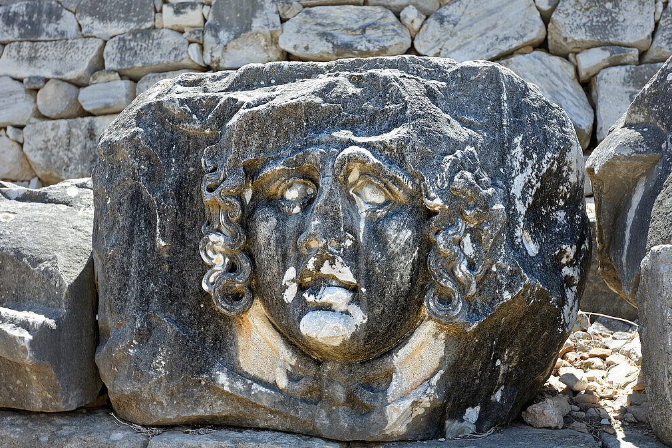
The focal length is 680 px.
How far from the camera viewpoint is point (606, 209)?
2.28m

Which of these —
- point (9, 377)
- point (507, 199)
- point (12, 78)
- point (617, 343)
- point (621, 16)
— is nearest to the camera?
point (507, 199)

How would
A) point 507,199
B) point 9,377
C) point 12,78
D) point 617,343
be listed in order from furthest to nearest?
point 12,78 → point 617,343 → point 9,377 → point 507,199

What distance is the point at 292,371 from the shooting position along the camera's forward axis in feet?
6.70

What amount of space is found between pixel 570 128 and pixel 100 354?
1669mm

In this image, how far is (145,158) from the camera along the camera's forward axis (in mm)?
2166

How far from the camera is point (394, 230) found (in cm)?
187

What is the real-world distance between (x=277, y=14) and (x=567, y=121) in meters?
3.66

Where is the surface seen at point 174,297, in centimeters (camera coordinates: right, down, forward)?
(-51, 23, 214)

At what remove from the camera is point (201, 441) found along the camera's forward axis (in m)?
2.05

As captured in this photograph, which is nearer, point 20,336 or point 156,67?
point 20,336

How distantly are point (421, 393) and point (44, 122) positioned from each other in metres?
5.18

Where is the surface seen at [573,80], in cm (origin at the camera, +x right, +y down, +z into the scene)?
(173, -105, 496)

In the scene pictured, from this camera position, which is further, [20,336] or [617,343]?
[617,343]

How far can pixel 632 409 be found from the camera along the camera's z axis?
2241 millimetres

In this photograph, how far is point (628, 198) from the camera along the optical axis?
220cm

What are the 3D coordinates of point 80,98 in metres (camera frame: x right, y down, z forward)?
(-2.22, -1.09, 5.93)

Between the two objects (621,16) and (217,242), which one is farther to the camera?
(621,16)

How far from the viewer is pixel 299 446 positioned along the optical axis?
6.56 ft

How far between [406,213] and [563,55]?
3.70 m

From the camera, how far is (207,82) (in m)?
2.31

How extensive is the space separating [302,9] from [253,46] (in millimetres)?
483

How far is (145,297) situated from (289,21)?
3.69m
